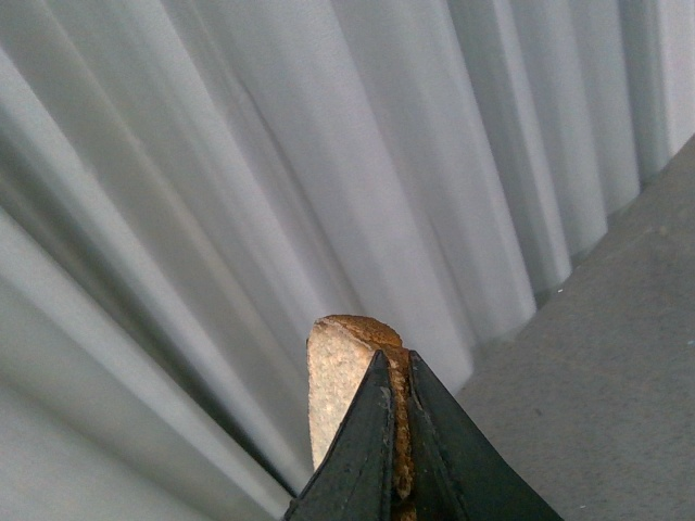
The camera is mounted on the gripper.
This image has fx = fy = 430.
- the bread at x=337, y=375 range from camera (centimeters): 11.3
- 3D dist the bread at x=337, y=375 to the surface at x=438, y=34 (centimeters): 45.0
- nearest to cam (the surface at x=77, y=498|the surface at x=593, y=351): surface at x=77, y=498
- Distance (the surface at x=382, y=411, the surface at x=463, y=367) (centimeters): 54.7
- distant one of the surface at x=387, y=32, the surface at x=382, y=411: surface at x=387, y=32
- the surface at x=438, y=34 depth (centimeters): 45.6
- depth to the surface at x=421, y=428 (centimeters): 7.5
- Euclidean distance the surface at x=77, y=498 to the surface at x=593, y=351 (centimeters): 58.5
